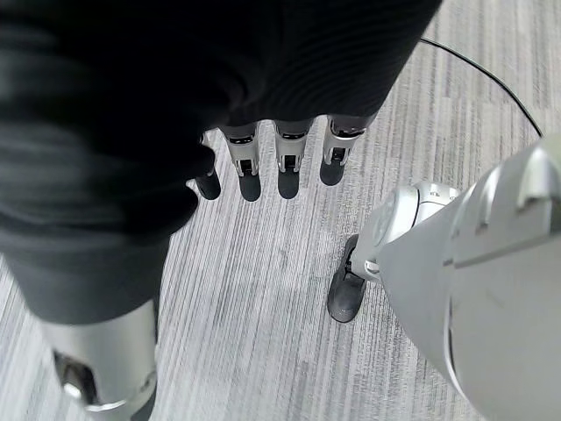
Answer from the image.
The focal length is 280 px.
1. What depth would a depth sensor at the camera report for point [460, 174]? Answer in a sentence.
The camera is 0.619 m from point [460, 174].
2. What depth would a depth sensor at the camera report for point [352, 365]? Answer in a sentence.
The camera is 0.559 m from point [352, 365].
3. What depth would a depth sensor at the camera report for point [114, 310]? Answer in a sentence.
The camera is 0.065 m from point [114, 310].
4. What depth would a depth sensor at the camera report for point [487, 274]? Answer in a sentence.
The camera is 0.096 m from point [487, 274].
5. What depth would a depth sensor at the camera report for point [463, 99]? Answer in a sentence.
The camera is 0.650 m from point [463, 99].
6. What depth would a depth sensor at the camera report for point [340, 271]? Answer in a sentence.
The camera is 0.561 m from point [340, 271].
